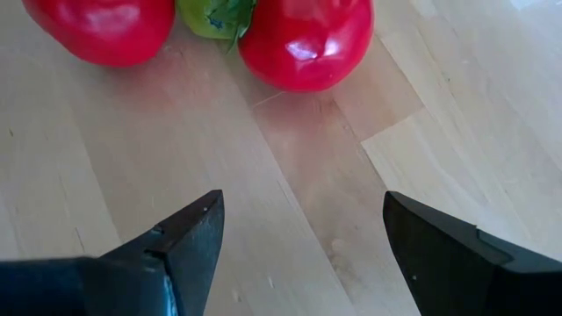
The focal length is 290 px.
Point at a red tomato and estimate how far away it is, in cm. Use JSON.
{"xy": [303, 44], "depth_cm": 12.9}
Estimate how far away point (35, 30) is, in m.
0.180
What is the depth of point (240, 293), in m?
0.144
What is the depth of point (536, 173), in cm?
16.3
